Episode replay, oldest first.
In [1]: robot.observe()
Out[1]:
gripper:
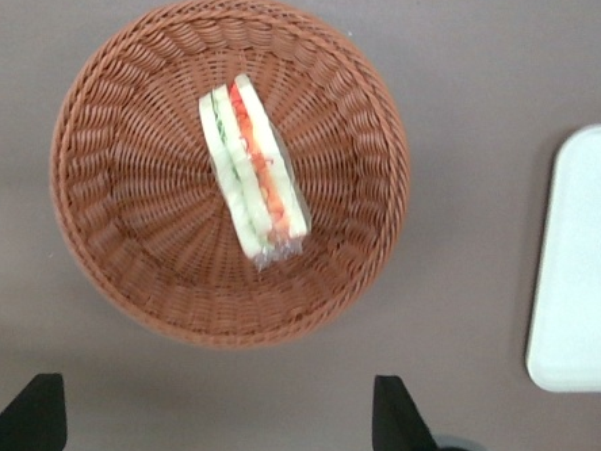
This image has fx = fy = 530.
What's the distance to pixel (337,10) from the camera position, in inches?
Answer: 17.4 inches
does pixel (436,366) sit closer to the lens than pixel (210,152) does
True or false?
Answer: false
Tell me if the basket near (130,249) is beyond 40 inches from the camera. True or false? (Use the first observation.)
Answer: false
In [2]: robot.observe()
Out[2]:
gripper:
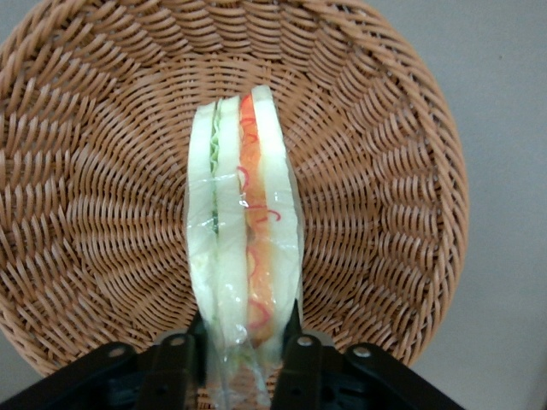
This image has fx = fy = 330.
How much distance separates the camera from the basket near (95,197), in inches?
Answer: 9.0 inches
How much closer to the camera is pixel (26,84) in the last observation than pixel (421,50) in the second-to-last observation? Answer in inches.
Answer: 10.8 inches
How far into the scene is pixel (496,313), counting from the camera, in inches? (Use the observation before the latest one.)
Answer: 21.0 inches
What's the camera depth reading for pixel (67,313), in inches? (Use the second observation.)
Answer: 9.0 inches
